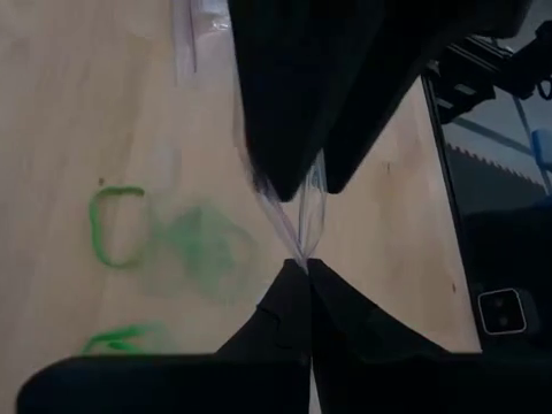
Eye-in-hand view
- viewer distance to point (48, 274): 23.9 centimetres
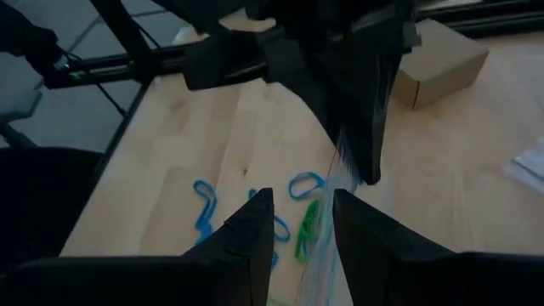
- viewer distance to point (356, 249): 7.7 centimetres
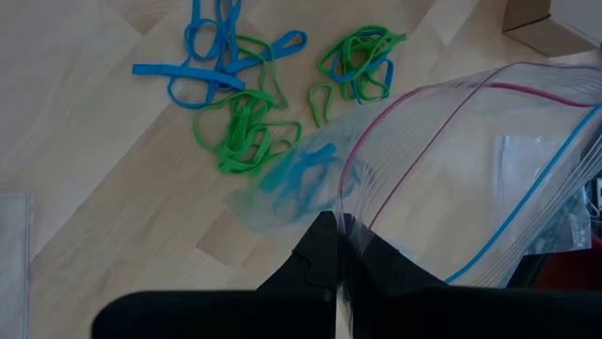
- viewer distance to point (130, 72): 22.3 centimetres
